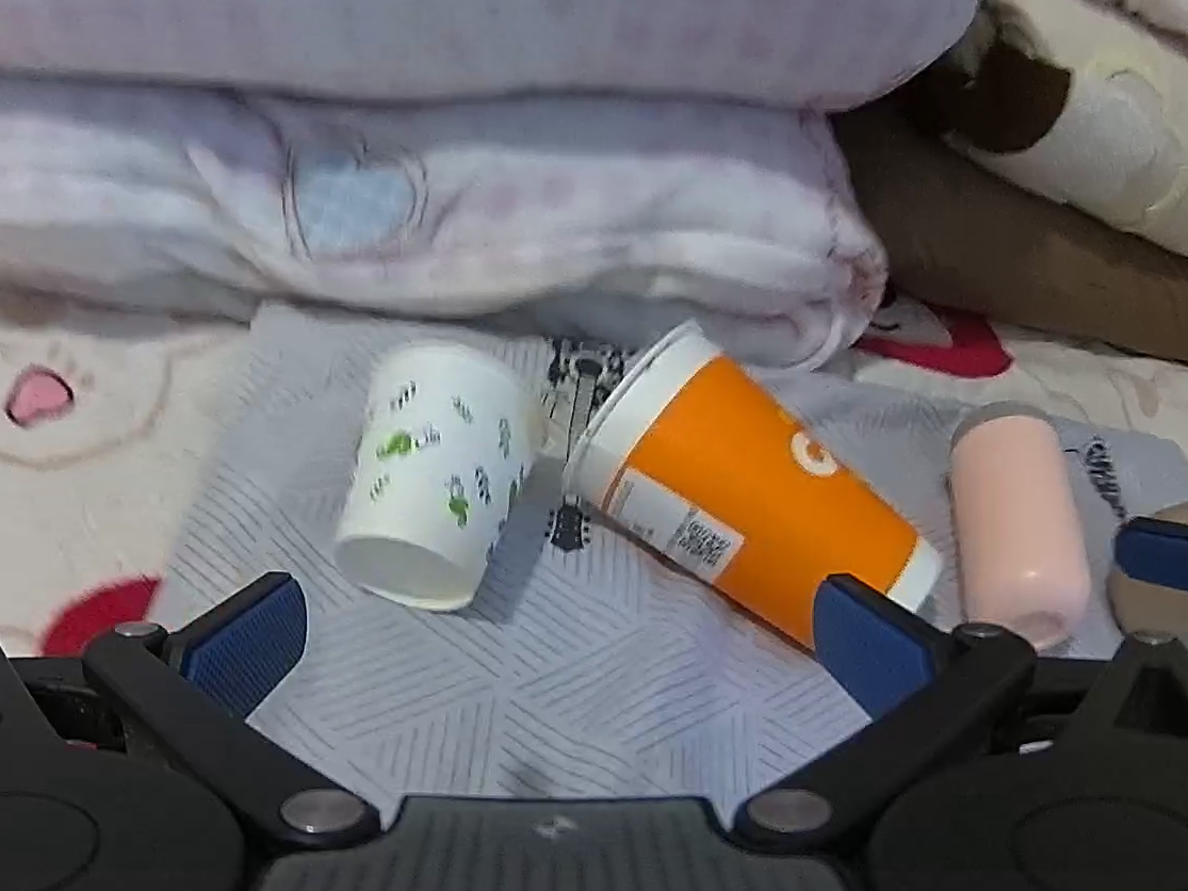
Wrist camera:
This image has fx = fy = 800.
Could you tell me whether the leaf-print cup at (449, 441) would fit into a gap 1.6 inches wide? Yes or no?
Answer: No
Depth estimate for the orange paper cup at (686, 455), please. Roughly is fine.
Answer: 11 inches
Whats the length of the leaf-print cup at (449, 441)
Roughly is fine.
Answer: 4 inches
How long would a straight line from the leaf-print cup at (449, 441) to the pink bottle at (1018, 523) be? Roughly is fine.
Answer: 10 inches
